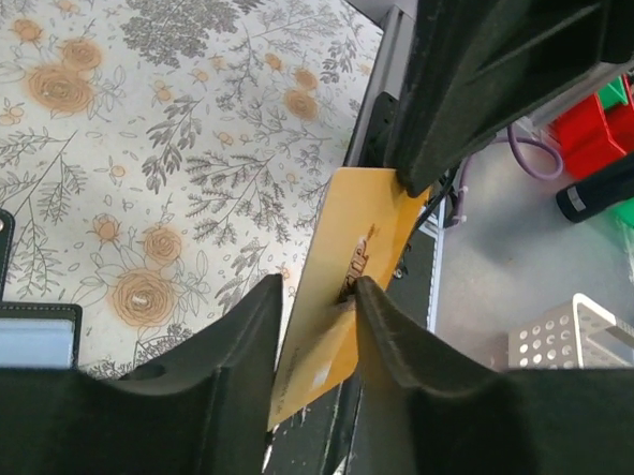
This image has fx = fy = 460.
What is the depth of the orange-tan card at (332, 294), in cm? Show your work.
Real size ≈ 8.5 cm
Edge pixels: (277, 425), (387, 168)
Apparent size = √((387 - 277)² + (425 - 168)²) = 280 px
Distance = focal length × real size / apparent size = 460 × 8.5 / 280 = 14.0 cm
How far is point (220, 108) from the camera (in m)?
0.417
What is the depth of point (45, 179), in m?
0.306
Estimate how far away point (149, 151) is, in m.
0.358
